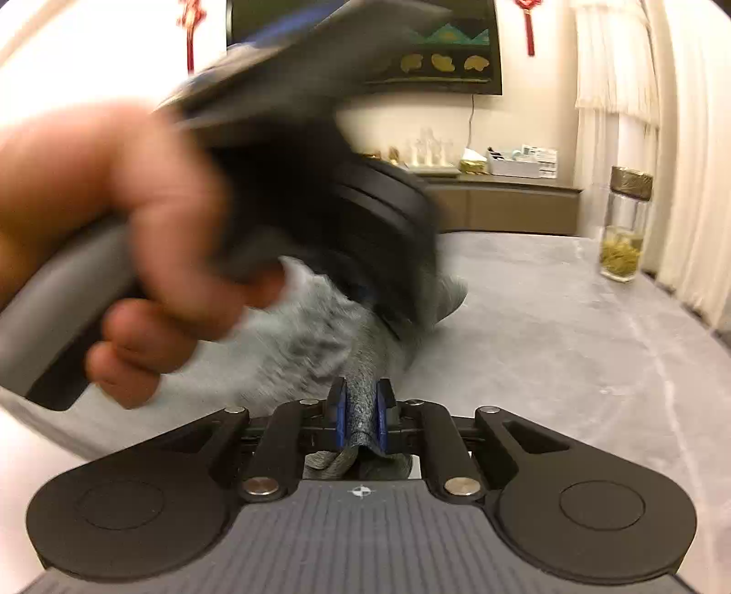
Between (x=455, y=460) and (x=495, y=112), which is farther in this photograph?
(x=495, y=112)

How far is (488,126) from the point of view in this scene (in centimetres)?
156.7

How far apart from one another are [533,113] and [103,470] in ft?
6.72

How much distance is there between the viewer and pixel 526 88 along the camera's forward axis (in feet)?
4.66

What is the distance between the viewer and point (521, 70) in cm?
137.0

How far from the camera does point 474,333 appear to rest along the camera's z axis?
0.963 ft

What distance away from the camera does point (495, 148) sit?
1.63m

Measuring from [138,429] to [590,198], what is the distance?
1832 mm

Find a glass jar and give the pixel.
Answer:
[623,224]

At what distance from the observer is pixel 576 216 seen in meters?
1.39

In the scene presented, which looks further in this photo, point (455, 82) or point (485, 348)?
point (455, 82)

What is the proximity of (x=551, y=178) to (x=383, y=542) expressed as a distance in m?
1.92

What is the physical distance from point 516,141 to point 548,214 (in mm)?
503

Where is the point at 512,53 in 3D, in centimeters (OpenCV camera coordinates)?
(78.8, -134.5, 132.9)

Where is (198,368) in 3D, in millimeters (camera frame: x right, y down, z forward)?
(-140, 54, 258)

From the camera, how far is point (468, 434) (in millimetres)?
86

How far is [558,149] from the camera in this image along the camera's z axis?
1570mm
